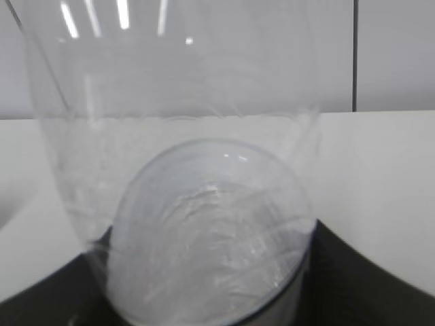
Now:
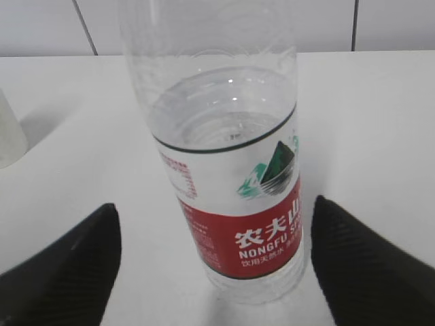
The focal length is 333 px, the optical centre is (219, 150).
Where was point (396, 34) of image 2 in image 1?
[404, 89]
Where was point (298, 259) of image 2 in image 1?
out of view
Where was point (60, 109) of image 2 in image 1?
[18, 192]
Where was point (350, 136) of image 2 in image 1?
[367, 238]
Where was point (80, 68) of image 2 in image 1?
[49, 135]
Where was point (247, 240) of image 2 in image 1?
out of view
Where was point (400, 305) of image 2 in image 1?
on the gripper
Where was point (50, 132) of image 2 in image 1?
[2, 227]
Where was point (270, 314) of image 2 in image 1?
out of view
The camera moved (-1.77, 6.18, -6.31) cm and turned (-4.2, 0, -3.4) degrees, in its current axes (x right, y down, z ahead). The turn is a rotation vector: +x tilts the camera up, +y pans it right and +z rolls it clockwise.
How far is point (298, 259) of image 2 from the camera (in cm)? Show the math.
Same point in image 1: out of view, so can't triangulate
Depth ≈ 19.0 cm
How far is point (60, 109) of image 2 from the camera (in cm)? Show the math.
Same point in image 1: (18, 192)
Lens distortion: small
With the camera's turn undone = (18, 192) rotated by (4.2, 0, 3.4) degrees = (18, 156)
Shift in y = 156 - 109 = 47 px
Pixels from centre = 156 - 150 = 6 px
Depth = (focal length * move down - pixels from centre * move ahead) / shift = (333 * 6.18 - 6 * (-6.31)) / 47 = (2057.94 - (-37.86)) / 47 = 2095.8 / 47 = 44.6 cm
